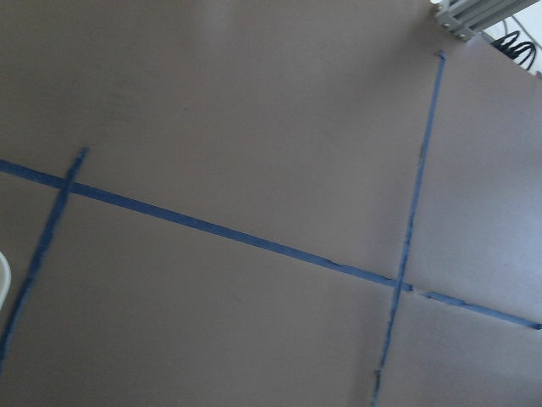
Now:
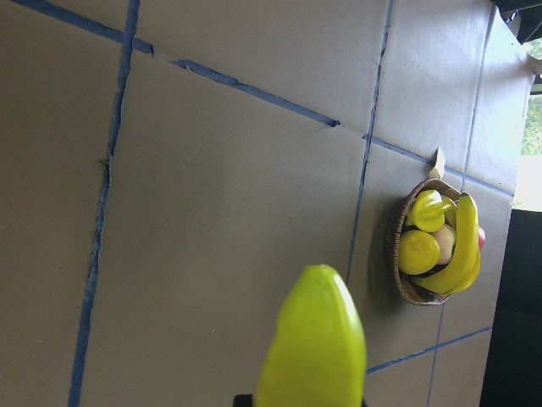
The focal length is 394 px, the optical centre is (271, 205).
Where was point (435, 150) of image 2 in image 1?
out of view
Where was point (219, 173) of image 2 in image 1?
[449, 377]
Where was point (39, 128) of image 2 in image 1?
[346, 351]
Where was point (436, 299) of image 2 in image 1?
out of view
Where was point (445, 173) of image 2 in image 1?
out of view
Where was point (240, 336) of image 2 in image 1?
out of view
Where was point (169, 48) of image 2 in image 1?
[421, 285]
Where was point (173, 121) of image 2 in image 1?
[420, 338]
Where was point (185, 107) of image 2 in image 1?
[429, 326]
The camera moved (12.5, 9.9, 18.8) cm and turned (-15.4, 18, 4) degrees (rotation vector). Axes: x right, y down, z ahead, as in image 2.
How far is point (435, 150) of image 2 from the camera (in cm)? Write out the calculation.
In image 1: out of view, so can't triangulate
Depth ≈ 78.6 cm
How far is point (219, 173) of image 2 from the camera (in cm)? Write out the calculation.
In image 1: (449, 377)
Lens distortion: small
Corrected for the turn = (449, 377) rotated by (15.4, -18, -4) degrees = (313, 246)
Shift in x = 313 - 219 = 94 px
Pixels from centre = 313 - 271 = 42 px
Depth = (focal length · move right - pixels from centre · move ahead) / shift = (394 · 12.5 - 42 · 18.8) / 94 = (4925 - 789.6) / 94 = 4135.4 / 94 = 44.0 cm
